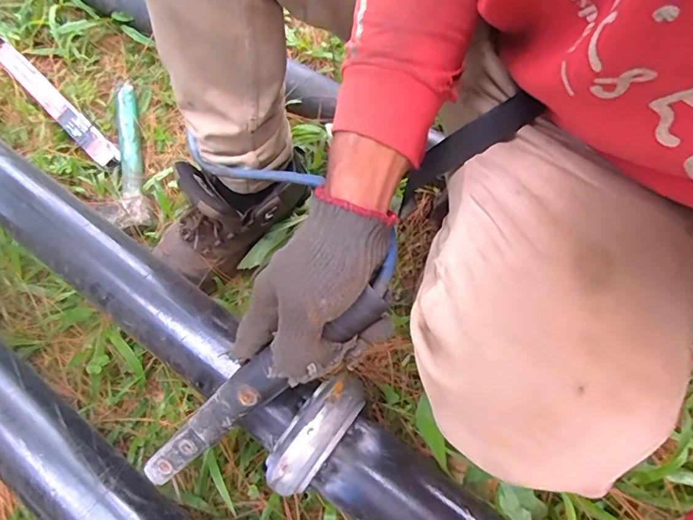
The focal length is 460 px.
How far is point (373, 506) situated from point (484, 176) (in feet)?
0.989

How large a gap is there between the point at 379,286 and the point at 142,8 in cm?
75.5

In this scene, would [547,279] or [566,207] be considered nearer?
[547,279]

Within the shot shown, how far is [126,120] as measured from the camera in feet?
2.367

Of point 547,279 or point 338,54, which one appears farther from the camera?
point 338,54

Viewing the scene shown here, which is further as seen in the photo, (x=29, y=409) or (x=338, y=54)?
(x=338, y=54)

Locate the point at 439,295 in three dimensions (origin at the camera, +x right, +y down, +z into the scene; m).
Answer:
(0.058, 0.022, 0.298)

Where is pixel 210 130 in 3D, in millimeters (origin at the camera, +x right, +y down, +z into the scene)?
(-147, -140, 486)

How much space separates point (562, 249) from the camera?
27.5 cm

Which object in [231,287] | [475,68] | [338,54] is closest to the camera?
[475,68]

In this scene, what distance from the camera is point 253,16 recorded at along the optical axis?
385 millimetres

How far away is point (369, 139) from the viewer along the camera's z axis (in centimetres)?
31.7

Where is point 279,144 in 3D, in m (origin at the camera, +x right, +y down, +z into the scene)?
(-0.079, -0.136, 0.537)

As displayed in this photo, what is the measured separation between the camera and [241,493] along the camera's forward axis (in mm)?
554

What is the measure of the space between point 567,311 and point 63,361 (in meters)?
0.629

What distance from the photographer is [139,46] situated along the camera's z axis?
821 mm

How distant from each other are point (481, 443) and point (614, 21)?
8.18 inches

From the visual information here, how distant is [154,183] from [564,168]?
576mm

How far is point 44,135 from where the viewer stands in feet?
2.332

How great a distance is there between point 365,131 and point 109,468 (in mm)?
394

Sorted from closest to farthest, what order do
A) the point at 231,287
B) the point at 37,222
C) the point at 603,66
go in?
1. the point at 603,66
2. the point at 37,222
3. the point at 231,287

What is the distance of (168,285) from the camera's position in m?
0.488

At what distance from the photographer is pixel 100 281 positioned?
483mm
